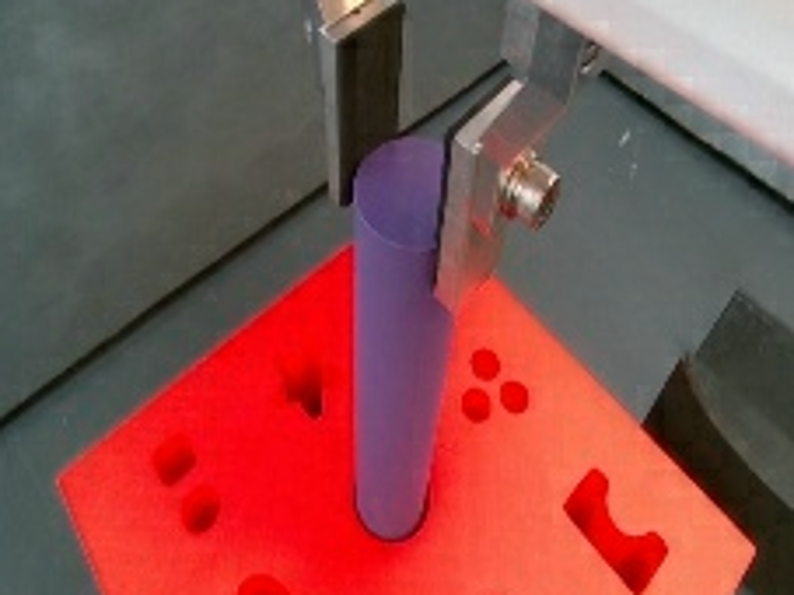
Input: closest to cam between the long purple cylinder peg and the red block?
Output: The long purple cylinder peg
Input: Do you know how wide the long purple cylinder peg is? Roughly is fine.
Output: 29 mm
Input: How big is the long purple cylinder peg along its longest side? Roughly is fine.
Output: 137 mm
